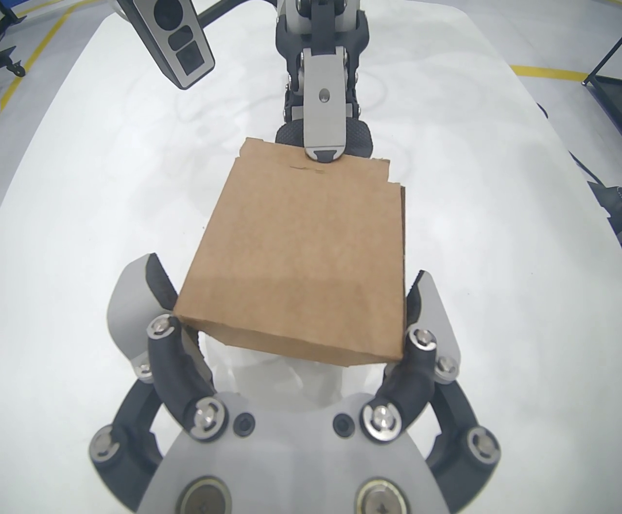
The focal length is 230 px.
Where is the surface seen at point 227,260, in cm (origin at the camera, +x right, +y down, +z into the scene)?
(-3.0, 0.0, 9.9)

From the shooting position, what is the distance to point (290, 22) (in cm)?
11.0

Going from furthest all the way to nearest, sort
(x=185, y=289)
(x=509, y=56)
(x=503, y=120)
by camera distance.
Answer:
(x=509, y=56) → (x=503, y=120) → (x=185, y=289)

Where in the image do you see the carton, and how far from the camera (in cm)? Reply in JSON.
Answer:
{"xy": [301, 243], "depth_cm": 10.2}

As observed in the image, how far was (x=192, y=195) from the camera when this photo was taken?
203 millimetres

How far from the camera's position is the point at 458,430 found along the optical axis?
65mm

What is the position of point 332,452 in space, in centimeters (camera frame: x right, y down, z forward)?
(0.8, 4.4, 5.1)

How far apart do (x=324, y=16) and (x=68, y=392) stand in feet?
0.88

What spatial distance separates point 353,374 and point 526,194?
0.786 feet

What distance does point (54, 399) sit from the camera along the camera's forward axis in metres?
0.14

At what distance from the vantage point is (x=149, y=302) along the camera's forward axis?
0.09 meters

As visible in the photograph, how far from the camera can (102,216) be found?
19.5 cm

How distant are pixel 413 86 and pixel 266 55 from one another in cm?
18.5

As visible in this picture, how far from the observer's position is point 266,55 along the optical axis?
280 mm

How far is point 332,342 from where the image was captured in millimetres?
85

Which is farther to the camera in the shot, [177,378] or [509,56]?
[509,56]

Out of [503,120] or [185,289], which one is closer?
[185,289]

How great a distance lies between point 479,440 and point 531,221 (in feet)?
0.76
